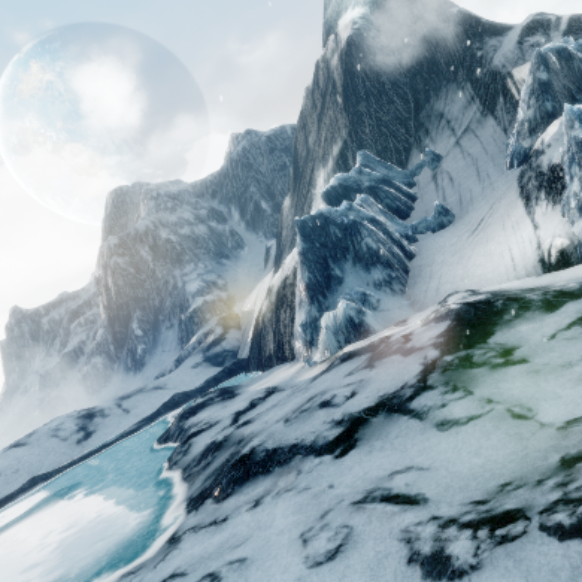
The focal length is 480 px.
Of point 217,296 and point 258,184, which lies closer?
point 217,296

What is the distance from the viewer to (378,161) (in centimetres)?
3831

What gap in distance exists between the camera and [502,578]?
4282 millimetres

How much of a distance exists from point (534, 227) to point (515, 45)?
21.4 m

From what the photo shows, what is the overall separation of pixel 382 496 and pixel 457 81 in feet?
130

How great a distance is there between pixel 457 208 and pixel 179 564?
2582 centimetres

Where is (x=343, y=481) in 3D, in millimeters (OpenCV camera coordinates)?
(985, 3546, 8615)

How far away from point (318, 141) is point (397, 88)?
8084mm

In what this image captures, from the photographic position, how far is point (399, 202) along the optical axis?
110ft

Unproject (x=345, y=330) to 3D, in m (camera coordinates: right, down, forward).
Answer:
(2.59, 1.93, 22.42)

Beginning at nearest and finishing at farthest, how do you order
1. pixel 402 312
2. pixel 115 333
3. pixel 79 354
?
1. pixel 402 312
2. pixel 115 333
3. pixel 79 354

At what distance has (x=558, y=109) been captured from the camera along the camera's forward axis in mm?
25699

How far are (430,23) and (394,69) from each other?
514 cm

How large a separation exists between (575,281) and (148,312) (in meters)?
58.9

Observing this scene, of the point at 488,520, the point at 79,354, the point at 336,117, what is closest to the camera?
the point at 488,520

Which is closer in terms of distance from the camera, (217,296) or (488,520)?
(488,520)

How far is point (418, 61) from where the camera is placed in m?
42.9

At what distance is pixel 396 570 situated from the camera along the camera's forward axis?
5299 mm

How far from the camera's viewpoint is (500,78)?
34379mm

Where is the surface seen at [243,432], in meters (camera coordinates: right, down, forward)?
(-1.51, 4.59, 15.21)

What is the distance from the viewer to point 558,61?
26.6 meters

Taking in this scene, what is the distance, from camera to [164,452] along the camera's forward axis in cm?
2147

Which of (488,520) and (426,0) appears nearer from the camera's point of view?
(488,520)
